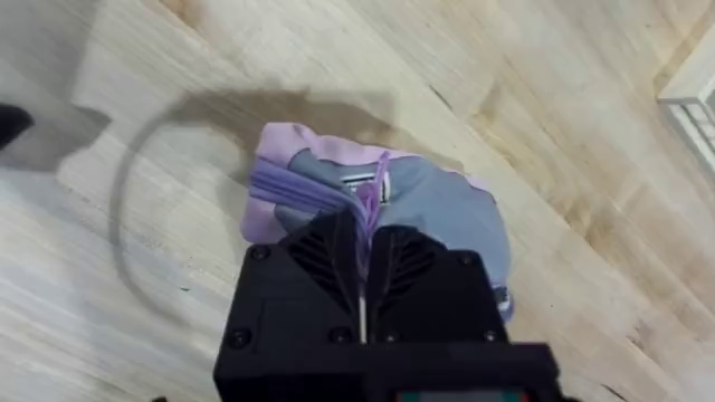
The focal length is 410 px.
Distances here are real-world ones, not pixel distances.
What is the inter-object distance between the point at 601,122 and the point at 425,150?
7.41 inches

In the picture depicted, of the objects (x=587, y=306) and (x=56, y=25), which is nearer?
(x=56, y=25)

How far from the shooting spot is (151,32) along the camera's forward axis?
27.7 centimetres

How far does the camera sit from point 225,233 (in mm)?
316

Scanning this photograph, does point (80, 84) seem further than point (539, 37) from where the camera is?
No

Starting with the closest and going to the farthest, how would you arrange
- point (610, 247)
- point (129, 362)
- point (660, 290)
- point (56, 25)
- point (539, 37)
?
point (56, 25)
point (129, 362)
point (539, 37)
point (610, 247)
point (660, 290)

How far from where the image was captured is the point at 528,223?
39.5 centimetres

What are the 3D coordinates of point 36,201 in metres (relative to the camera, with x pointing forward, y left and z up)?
(0.276, 0.221, -0.004)

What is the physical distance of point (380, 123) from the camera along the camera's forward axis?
33.4cm

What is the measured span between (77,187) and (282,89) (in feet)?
0.51

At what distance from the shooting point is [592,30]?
0.38 meters

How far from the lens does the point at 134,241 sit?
0.30 meters

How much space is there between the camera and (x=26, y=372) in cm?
29.4

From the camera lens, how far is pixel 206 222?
310 mm

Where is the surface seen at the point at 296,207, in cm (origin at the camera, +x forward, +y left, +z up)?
(21.3, 3.4, -0.6)

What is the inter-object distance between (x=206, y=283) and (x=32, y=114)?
162mm

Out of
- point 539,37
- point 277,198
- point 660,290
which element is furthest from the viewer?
point 660,290

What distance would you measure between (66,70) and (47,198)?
0.284 ft

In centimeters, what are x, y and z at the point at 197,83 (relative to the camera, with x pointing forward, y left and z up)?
(29.0, 11.8, 8.0)

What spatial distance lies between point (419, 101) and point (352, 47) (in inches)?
2.76

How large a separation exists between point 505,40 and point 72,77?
0.33 meters

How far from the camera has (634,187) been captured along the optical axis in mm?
425
